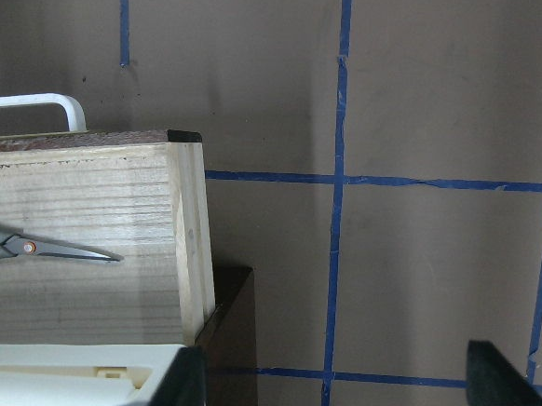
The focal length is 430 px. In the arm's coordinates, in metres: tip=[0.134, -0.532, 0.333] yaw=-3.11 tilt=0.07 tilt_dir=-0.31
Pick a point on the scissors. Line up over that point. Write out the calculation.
Scissors: at (15, 244)
Where the gripper would land: (330, 221)
Offset right in the picture ≈ -0.288 m
Offset up in the picture ≈ 0.001 m
Picture right, in the arm's axes = (cos(yaw), sin(yaw)) = (cos(-3.11), sin(-3.11)) = (-1.000, -0.032)
Picture up, in the arm's axes = (-sin(yaw), cos(yaw)) = (0.032, -1.000)
Move = offset right * picture right + offset up * picture up = -0.288 * (-1.000, -0.032) + 0.001 * (0.032, -1.000) = (0.288, 0.008) m
New position = tip + move = (0.134, -0.532) + (0.288, 0.008) = (0.422, -0.524) m
Distance to move = sqrt(0.288^2 + 0.008^2) = 0.288 m
Lined up already (within 0.02 m)? 0.288 >= 0.02, so no
